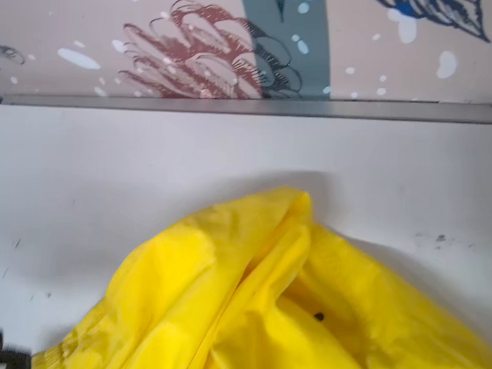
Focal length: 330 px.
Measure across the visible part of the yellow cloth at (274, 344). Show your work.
Real size ≈ 35.7 cm
Edge pixels: (60, 344), (484, 344)
Size in pixels = 484 − 60 = 424 px
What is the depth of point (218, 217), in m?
0.27
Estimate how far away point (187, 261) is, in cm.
26.2
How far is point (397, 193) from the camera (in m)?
0.31
